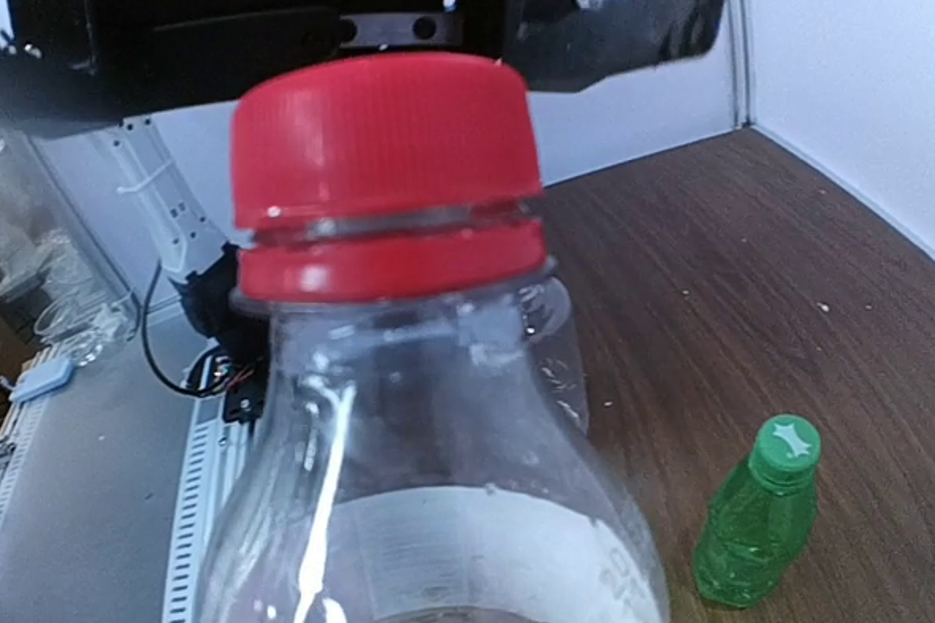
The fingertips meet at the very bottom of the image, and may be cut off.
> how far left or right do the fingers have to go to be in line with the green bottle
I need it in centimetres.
14.8 right
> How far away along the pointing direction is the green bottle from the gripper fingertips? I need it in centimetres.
9.3
